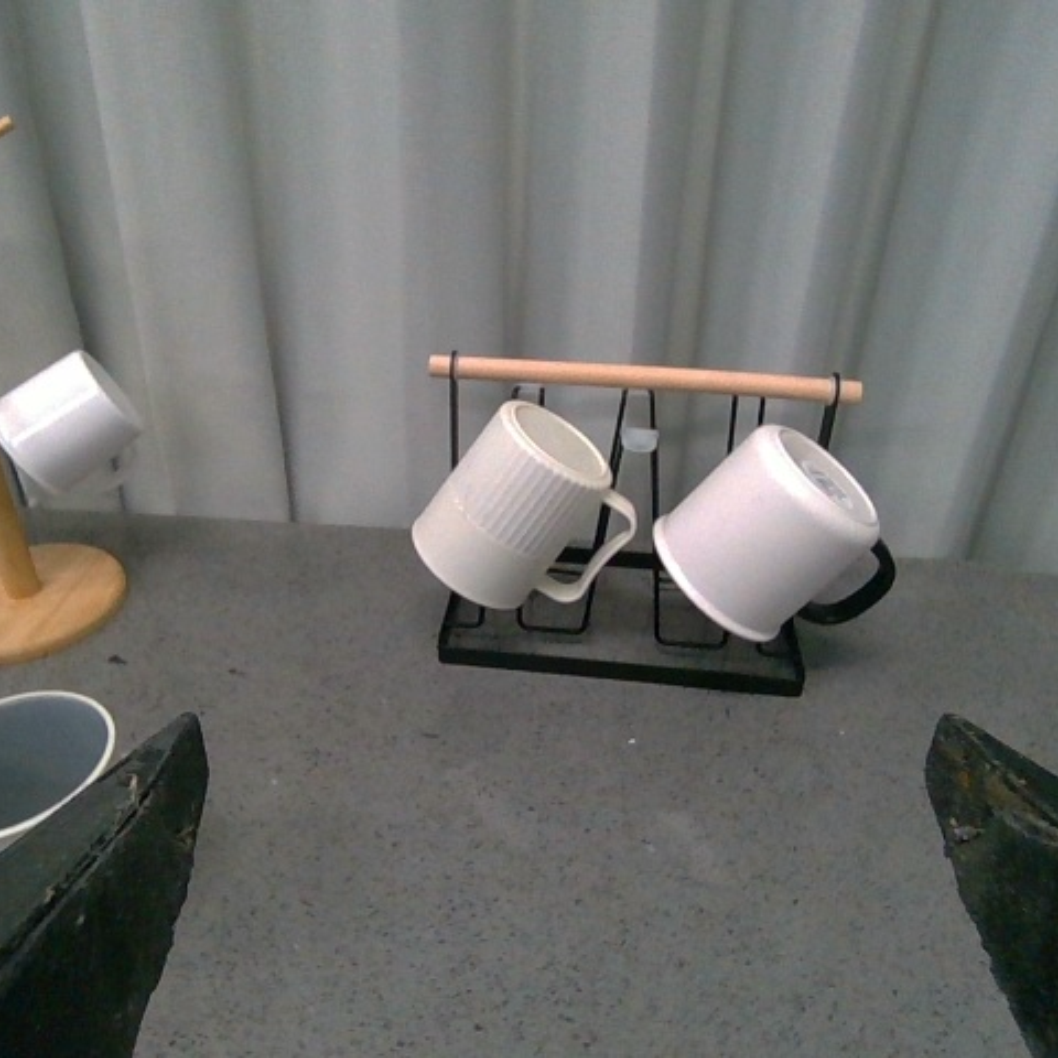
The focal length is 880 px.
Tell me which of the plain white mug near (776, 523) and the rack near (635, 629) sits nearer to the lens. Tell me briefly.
That's the plain white mug.
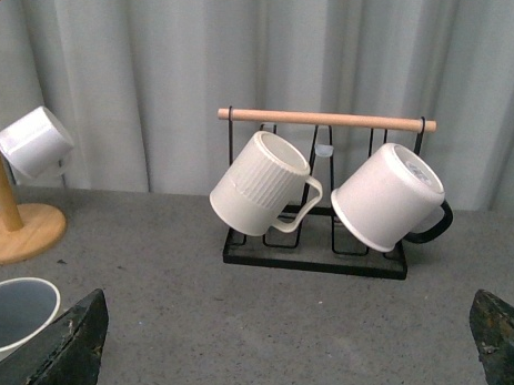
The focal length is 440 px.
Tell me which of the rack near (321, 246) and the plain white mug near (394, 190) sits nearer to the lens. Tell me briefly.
That's the plain white mug.
